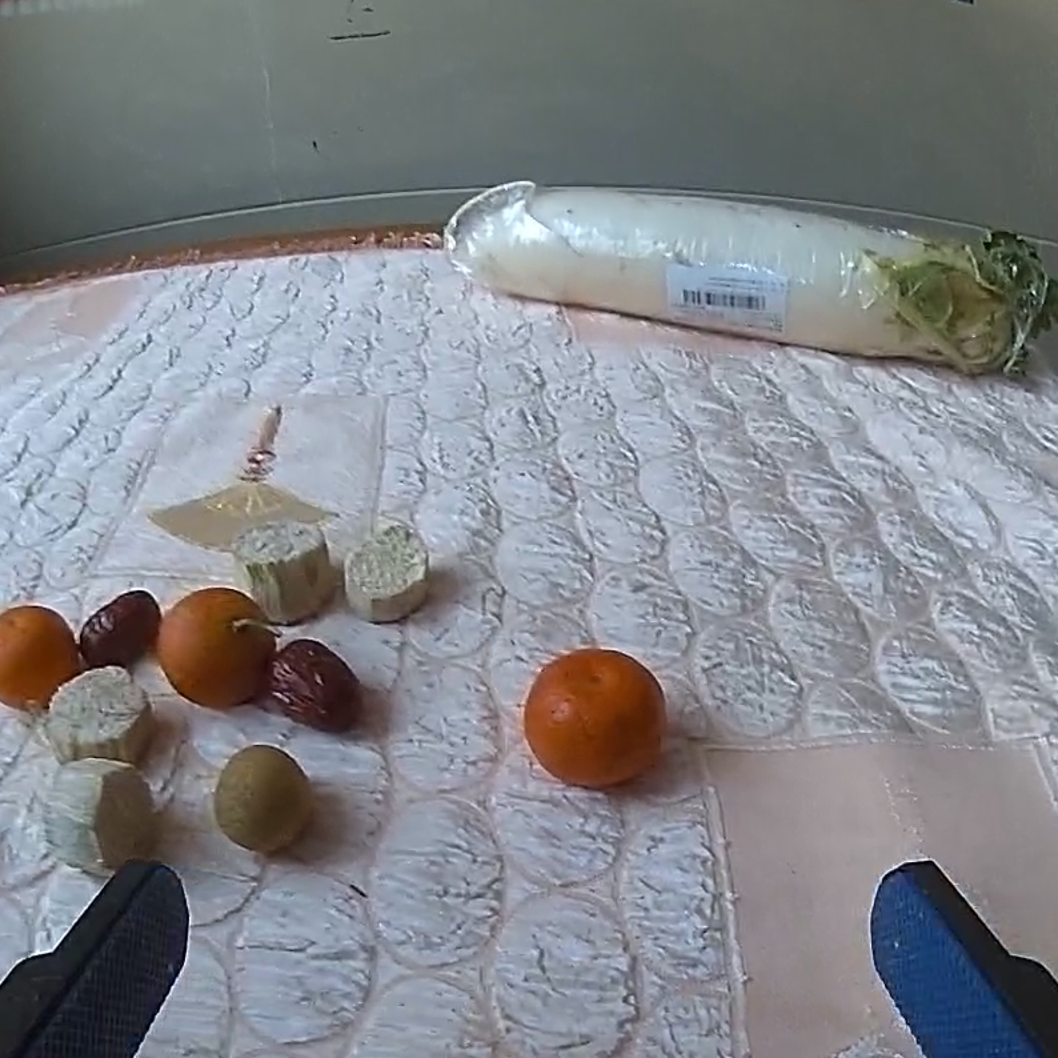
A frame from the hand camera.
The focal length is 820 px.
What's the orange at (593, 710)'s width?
3.3 cm.
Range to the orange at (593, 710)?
18.7 cm.
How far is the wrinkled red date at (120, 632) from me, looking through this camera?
23.0 cm.
